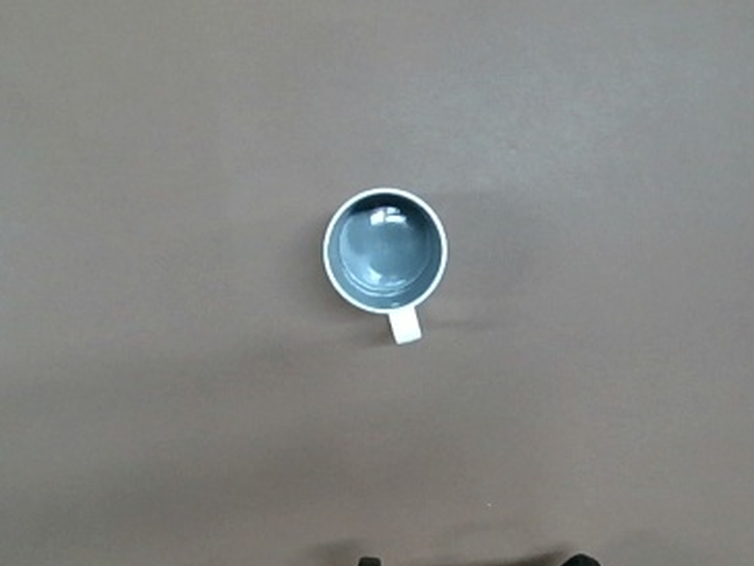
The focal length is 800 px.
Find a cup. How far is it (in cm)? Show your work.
Location: (384, 249)
Endpoints: (352, 304), (432, 212)
Size in pixels = √((432 - 352)² + (304 - 212)²) = 122 px
Real size ≈ 8.8 cm
Distance = focal length × real size / size in pixels = 800 × 8.8 / 122 = 57.7 cm
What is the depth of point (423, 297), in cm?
57.3
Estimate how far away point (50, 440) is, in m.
0.649
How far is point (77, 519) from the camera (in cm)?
65.9
